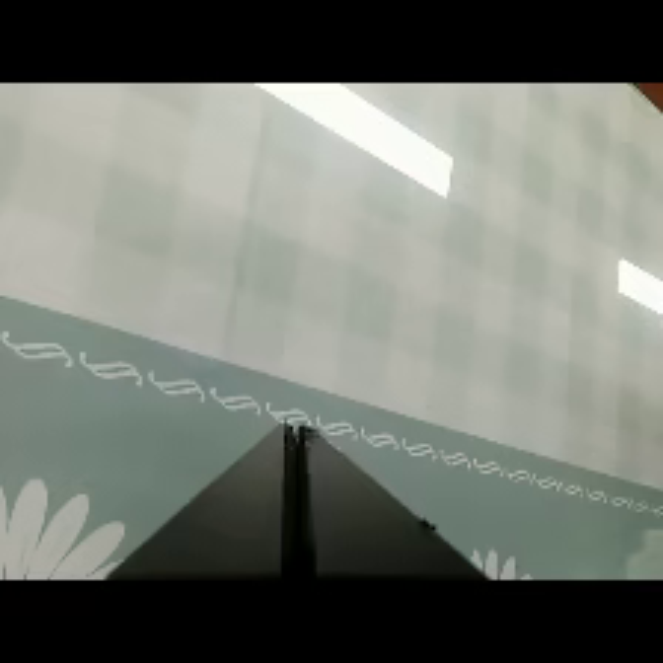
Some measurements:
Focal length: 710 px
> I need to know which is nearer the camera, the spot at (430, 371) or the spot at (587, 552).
The spot at (430, 371).
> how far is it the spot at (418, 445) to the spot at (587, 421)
19.6 cm.
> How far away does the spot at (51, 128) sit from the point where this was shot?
32.3 cm.
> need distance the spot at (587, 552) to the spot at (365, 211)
32.2 cm.
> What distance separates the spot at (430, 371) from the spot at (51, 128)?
26.7 cm.
